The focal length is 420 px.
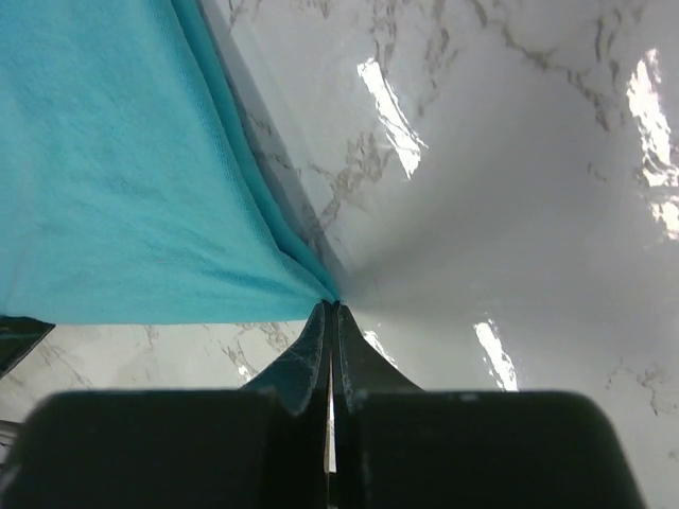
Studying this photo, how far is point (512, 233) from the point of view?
0.113 meters

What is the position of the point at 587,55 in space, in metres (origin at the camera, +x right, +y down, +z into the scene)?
(0.052, -0.041, 0.085)

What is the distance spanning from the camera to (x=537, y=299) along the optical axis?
0.120m

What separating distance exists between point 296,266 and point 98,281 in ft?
0.395

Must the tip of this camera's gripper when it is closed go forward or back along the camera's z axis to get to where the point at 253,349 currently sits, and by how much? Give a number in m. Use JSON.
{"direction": "forward", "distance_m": 0.052}

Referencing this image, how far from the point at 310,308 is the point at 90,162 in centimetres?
10.5

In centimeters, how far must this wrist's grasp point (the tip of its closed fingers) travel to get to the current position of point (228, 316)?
5.5

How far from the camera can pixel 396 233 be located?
0.129m

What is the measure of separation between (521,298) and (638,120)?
0.056 m

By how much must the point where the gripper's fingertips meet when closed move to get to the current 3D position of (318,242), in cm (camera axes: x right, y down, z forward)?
(-0.5, -2.5, -0.4)

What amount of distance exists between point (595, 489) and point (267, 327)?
6.50 inches

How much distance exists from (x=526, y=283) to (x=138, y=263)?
0.155 meters

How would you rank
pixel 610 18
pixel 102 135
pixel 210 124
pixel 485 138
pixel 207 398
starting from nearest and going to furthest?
pixel 207 398, pixel 610 18, pixel 485 138, pixel 210 124, pixel 102 135

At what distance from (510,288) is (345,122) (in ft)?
0.224

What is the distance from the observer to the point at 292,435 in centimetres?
4.4

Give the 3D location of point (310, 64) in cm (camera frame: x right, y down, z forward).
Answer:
(-0.7, -5.1, 11.1)

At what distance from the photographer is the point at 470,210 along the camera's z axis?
0.114 m

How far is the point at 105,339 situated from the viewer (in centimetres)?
27.3

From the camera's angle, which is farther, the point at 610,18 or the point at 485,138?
the point at 485,138

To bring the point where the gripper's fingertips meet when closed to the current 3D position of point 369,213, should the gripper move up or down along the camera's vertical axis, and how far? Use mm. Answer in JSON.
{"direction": "up", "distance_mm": 34}

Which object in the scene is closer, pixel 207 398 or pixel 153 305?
pixel 207 398

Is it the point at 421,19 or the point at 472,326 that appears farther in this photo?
the point at 472,326

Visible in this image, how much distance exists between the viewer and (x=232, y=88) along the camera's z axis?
12.5cm

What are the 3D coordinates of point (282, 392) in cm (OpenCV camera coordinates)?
(-1.0, 2.5, 7.4)

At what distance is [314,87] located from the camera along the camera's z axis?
0.114 m

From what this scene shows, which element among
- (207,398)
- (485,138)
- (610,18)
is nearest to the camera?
(207,398)

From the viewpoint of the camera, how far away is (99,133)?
0.153 meters
